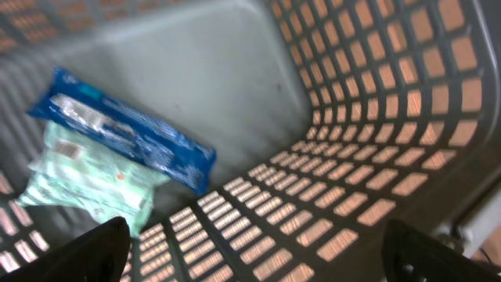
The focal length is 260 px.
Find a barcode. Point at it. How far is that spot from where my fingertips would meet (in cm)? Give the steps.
Where the fingertips would meet: at (248, 231), depth ≈ 9.5 cm
Barcode: at (65, 148), depth ≈ 26.3 cm
Ahead = object depth - fingertip depth = 26.3 - 9.5 = 16.8 cm
Right of the fingertips ≈ -19.3 cm
Down from the fingertips ≈ -2.7 cm
Distance = √(ahead² + right² + down²) = √(16.8² + (-19.3)² + (-2.7)²) = 25.7 cm
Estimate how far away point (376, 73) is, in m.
0.276
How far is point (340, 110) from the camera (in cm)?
33.8
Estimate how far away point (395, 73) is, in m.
0.257
